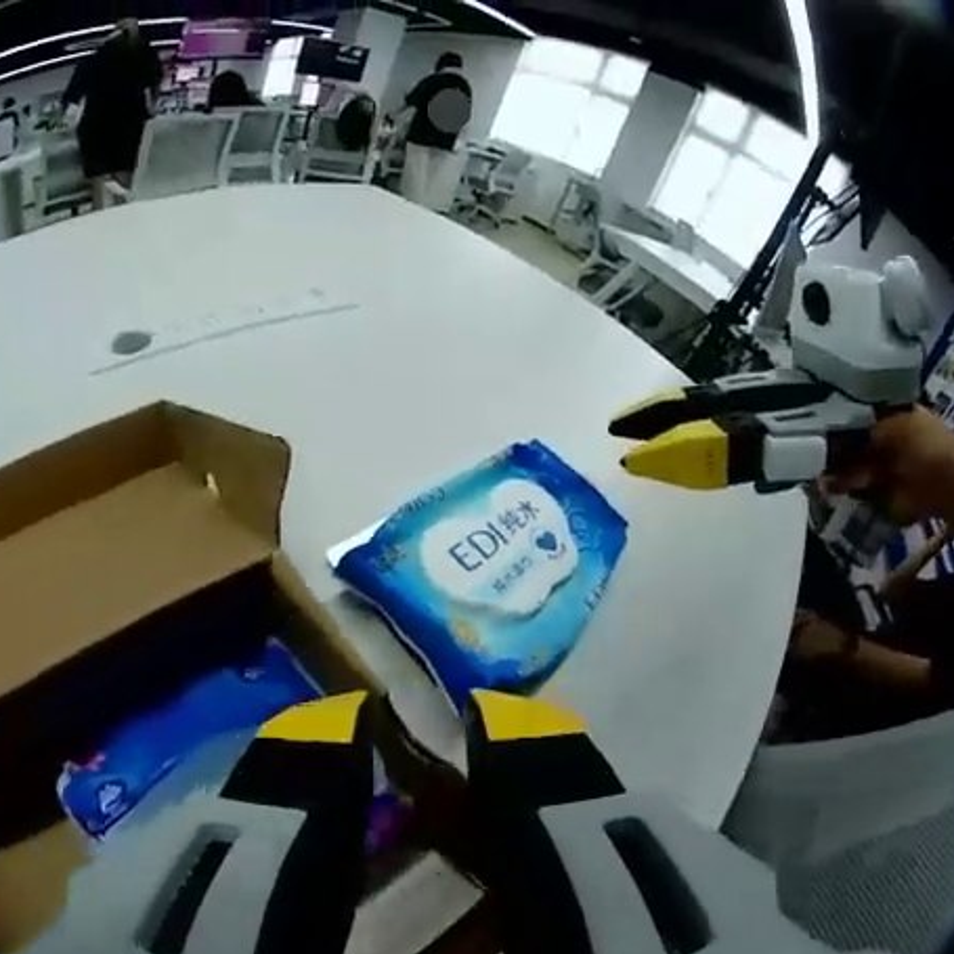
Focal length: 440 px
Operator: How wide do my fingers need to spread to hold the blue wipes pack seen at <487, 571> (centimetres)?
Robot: 12.0cm
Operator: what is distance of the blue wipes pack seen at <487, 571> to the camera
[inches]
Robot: 9.3in
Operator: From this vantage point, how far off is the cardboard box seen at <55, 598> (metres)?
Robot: 0.128m
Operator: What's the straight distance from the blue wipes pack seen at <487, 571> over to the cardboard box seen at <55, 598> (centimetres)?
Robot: 21.0cm
